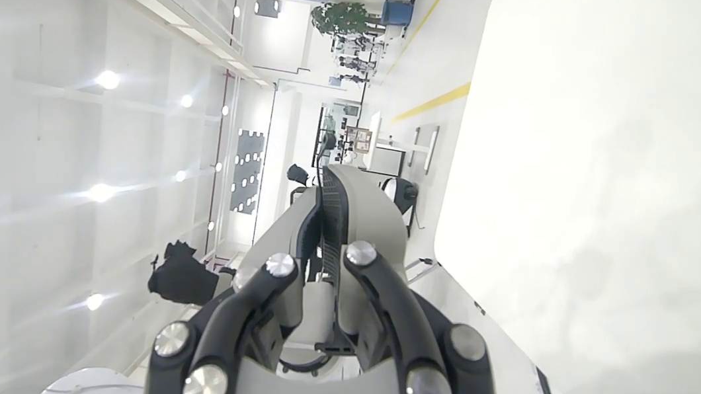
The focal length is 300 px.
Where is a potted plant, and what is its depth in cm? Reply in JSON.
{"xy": [346, 17], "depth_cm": 491.8}
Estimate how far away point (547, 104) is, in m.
0.385
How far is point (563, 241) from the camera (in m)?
0.319
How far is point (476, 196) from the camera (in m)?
0.524
